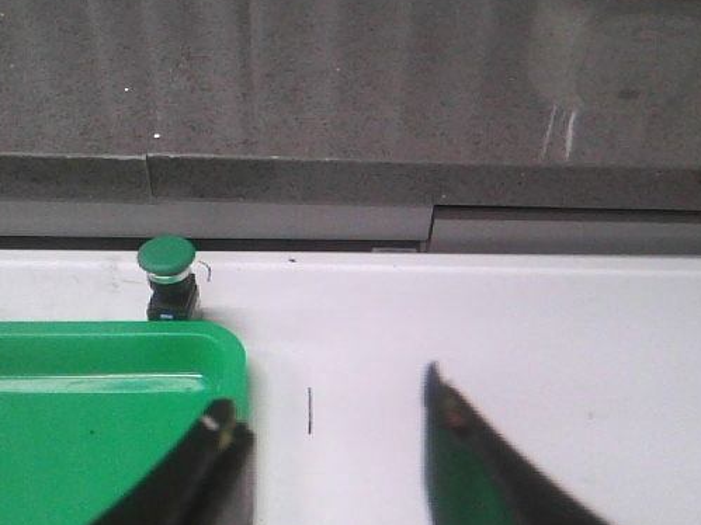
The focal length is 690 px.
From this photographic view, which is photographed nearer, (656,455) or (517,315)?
(656,455)

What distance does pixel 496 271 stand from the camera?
57.7 cm

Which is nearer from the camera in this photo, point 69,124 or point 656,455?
point 656,455

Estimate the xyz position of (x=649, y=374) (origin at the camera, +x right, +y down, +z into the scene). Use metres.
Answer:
(0.210, 0.078, 0.500)

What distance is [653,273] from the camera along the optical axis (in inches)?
23.17

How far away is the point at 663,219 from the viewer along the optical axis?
59.3cm

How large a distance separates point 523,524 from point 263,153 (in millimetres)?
464

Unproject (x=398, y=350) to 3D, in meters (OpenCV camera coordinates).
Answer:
(0.034, 0.063, 0.501)

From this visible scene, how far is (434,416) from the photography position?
10.2 cm

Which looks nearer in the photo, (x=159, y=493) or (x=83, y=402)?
(x=159, y=493)

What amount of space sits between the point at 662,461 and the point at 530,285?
0.551 feet

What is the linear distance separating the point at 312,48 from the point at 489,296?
1.013ft

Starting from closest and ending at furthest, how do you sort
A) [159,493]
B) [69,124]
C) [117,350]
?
[159,493] < [117,350] < [69,124]

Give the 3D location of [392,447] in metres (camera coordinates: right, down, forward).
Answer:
(0.026, 0.116, 0.437)

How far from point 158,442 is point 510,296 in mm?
289

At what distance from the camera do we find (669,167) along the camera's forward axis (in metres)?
0.540

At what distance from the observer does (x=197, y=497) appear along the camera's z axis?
82 mm

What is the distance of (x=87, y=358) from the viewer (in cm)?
45.5

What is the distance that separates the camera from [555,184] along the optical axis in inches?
21.33

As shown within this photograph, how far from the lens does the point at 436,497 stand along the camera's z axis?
0.092 meters

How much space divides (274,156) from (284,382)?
0.169 meters

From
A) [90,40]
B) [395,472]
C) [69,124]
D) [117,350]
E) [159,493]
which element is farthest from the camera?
[90,40]

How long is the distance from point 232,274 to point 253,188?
2.88 inches
